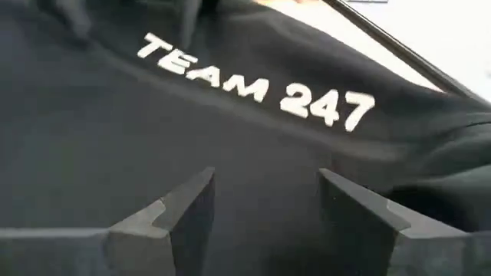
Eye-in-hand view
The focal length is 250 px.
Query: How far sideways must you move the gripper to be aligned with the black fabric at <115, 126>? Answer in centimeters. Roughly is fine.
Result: 11 cm to the left.
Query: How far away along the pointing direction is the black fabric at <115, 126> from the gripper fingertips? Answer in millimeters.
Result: Approximately 85 mm.
